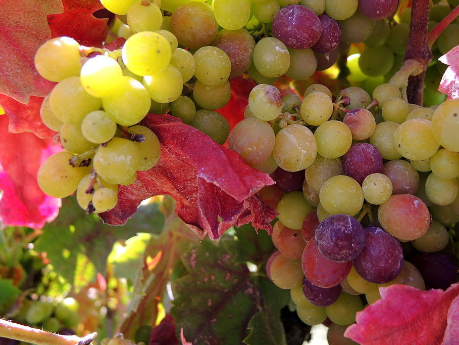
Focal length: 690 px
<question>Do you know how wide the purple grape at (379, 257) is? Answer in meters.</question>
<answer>0.015 m</answer>
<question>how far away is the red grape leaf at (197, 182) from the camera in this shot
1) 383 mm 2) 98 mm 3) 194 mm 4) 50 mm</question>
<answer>3</answer>
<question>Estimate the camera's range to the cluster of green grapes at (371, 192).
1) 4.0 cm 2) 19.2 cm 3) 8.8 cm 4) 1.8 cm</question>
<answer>2</answer>
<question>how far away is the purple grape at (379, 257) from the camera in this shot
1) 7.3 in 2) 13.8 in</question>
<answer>1</answer>
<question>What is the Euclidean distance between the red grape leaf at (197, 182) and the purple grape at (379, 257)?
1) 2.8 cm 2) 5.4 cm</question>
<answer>2</answer>
